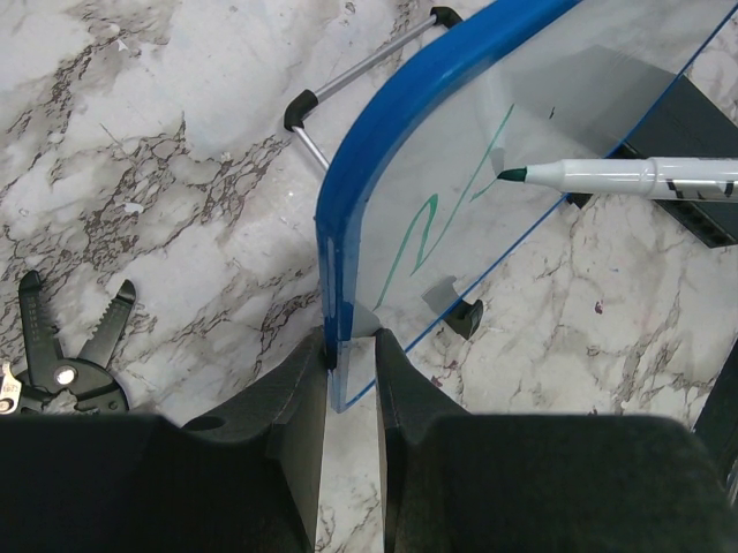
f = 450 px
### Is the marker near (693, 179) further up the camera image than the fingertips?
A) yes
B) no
A)

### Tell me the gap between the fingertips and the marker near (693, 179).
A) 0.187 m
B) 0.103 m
B)

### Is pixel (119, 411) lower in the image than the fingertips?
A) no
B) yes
B)

